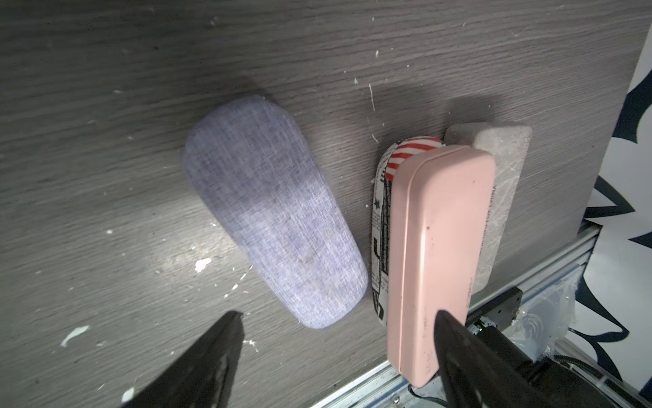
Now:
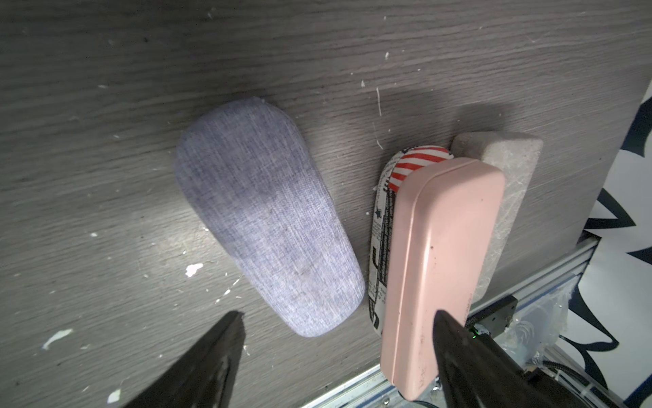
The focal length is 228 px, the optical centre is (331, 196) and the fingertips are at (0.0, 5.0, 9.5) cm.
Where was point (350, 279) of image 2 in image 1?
[353, 269]
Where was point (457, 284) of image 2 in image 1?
[456, 267]
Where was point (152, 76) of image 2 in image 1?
[162, 80]
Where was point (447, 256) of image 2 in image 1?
[444, 239]
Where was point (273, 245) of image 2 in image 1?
[278, 233]
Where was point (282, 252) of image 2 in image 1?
[286, 240]
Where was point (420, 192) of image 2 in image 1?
[413, 176]
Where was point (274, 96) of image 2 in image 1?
[273, 95]
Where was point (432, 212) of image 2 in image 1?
[425, 194]
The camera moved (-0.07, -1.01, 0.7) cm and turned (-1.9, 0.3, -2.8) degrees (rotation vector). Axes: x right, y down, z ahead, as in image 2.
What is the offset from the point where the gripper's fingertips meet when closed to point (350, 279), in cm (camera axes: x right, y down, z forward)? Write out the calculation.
Same point in image 1: (353, 269)
Lens distortion: small
Without the rotation = (353, 269) rotated by (1.9, -0.3, 2.8) degrees = (348, 262)
Disparity in y = 262 − 279 = -17 px
Pixels from centre = 262 − 196 = 66 px
Depth = (focal length × move down − pixels from centre × move ahead) ÷ disparity = (228 × (-1.01) − 66 × 0.7) ÷ (-17) = (-230.28 − 46.2) ÷ (-17) = -276.48 ÷ (-17) = 16.3 cm
Right of the camera ≈ 1.4 cm
Down from the camera ≈ 5.5 cm
From the fingertips = (right, down, depth) − fingertips = (1.4, 5.5, 16.3) − (0.0, 5.0, 9.5) = (1.4, 0.5, 6.8) cm
Would the fingertips close on that exact spot? no
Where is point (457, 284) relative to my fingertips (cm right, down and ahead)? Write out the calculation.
Same point in image 1: (456, 267)
Lens distortion: small
Without the rotation = (456, 267) rotated by (1.9, -0.3, 2.8) degrees = (450, 264)
Disparity in y = 264 − 284 = -20 px
Pixels from centre = 264 − 196 = 68 px
Depth = (focal length × move down − pixels from centre × move ahead) ÷ disparity = (228 × (-1.01) − 68 × 0.7) ÷ (-20) = (-230.28 − 47.6) ÷ (-20) = -277.88 ÷ (-20) = 13.9 cm
Right of the camera ≈ 7.6 cm
Down from the camera ≈ 5.0 cm
From the fingertips = (right, down, depth) − fingertips = (7.6, 5.0, 13.9) − (0.0, 5.0, 9.5) = (7.6, 0.0, 4.4) cm
Would the fingertips close on that exact spot? no
